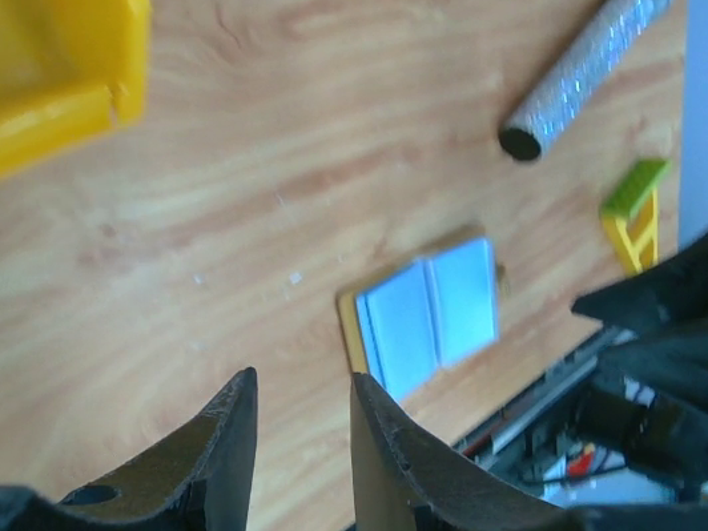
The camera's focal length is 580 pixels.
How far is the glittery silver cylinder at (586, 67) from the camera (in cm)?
49.0
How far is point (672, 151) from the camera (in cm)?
68.2
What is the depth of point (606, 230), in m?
0.62
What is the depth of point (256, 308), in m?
0.36
